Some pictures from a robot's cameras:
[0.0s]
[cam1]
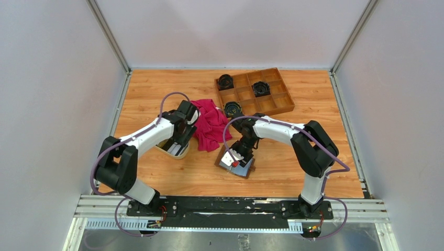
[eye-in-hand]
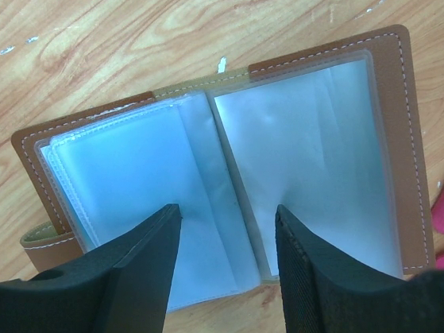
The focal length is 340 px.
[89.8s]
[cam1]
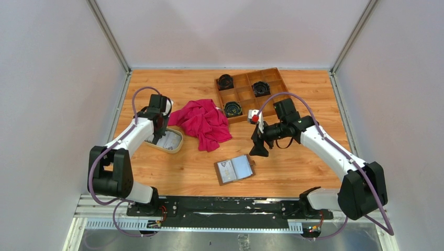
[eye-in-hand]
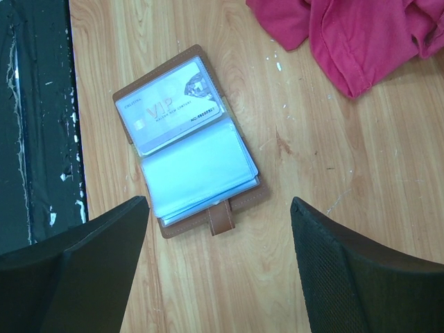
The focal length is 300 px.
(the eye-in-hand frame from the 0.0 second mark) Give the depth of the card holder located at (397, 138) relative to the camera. 13.0 cm
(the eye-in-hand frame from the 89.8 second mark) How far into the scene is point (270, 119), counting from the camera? 27.5 cm
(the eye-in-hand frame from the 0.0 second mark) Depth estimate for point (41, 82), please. 14.1 cm
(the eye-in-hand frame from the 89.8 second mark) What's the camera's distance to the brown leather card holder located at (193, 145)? 27.5 cm
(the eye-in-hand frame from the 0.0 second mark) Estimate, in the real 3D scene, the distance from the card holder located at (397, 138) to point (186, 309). 12.8 cm
